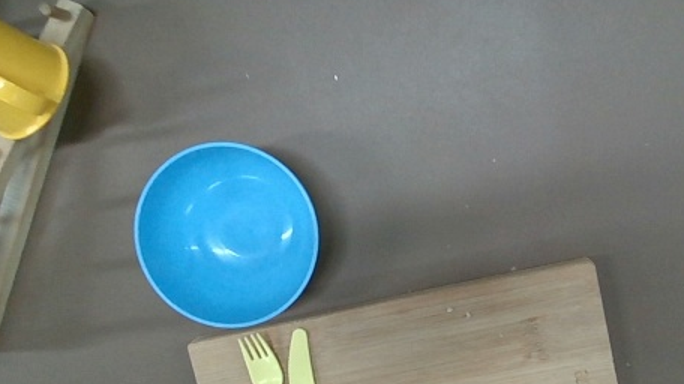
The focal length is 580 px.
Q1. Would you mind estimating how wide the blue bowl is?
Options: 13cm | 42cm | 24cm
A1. 13cm

